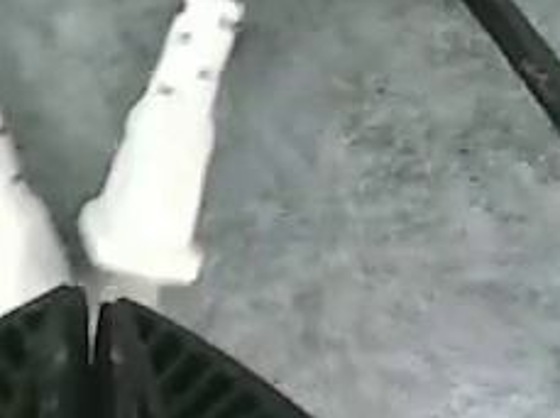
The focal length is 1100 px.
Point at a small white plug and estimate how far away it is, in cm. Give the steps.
Pixel: (138, 223)
Endpoints: (135, 276), (176, 18)
Size in the image = sqrt((176 - 135)^2 + (276 - 18)^2) = 261 px
Physical size: about 3.6 cm
Depth = focal length * physical size / size in the image = 1100 * 3.6 / 261 = 15.2 cm
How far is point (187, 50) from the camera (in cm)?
15.0
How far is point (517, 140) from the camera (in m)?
0.17
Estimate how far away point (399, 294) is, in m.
0.17
